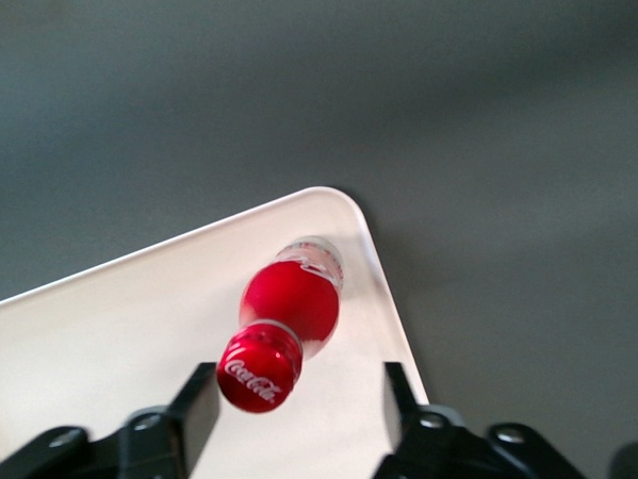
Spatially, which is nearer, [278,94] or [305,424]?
[278,94]

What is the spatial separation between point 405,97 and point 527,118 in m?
0.092

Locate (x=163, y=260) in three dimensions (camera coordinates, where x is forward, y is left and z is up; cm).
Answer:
(32.2, 12.2, -1.6)

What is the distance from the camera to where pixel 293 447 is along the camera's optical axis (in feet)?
1.101

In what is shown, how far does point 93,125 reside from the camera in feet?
1.025

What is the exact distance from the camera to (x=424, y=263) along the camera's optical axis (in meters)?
0.315

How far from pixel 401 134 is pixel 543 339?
19.4cm

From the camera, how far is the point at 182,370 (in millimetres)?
332

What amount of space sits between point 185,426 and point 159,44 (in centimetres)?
28.7

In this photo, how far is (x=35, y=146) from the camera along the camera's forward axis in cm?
31.6

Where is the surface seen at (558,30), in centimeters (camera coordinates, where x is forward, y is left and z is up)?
(29.1, -17.3, 15.1)

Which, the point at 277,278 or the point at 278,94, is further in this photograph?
the point at 278,94

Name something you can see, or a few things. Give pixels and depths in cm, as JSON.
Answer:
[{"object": "red coke bottle", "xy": [293, 299], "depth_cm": 18.0}]

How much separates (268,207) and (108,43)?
0.563ft

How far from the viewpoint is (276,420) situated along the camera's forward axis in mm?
333

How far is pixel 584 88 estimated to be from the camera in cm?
29.5

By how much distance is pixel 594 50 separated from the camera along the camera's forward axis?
0.958 ft

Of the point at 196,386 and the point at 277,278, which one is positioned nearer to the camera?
the point at 196,386
